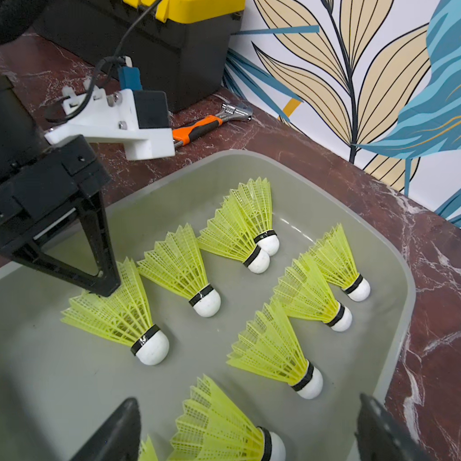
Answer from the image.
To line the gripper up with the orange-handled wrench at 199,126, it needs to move 0.079 m to the left.
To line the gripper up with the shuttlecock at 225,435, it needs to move 0.015 m to the left.
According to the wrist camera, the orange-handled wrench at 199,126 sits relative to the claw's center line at 0.026 m up.
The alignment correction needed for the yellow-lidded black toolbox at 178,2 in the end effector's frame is 0.090 m to the left and 0.167 m up.
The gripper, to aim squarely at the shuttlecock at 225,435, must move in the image down.
